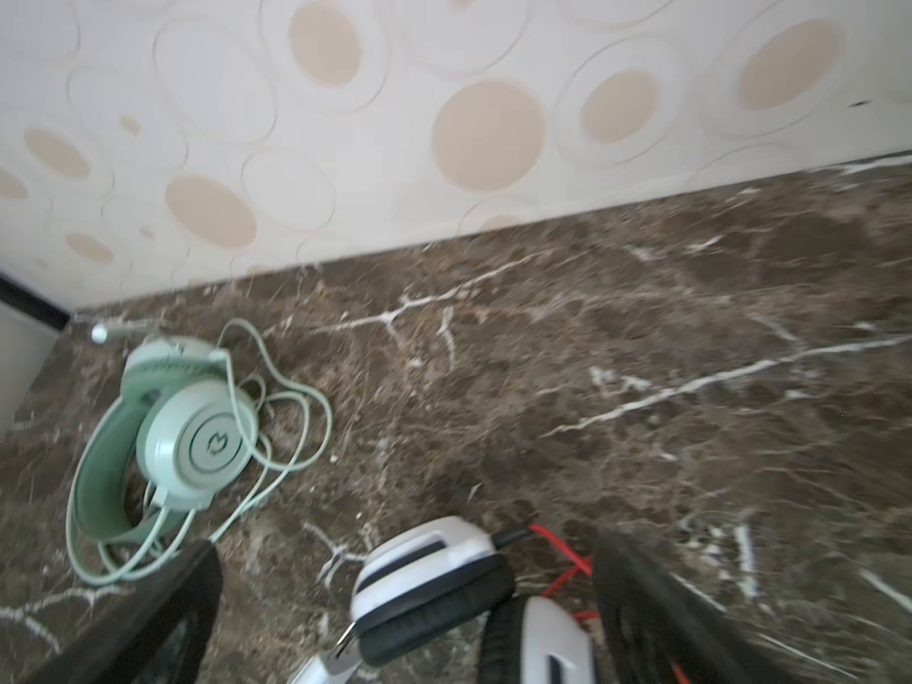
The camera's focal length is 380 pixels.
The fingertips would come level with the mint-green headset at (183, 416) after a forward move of 20.6 cm.
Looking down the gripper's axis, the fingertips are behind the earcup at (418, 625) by 5.2 cm.
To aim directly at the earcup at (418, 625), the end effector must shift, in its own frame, down.
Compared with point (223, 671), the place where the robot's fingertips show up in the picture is higher.
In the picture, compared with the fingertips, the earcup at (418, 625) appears lower.
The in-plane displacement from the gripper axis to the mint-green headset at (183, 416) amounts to 19.1 cm left and 11.9 cm down.
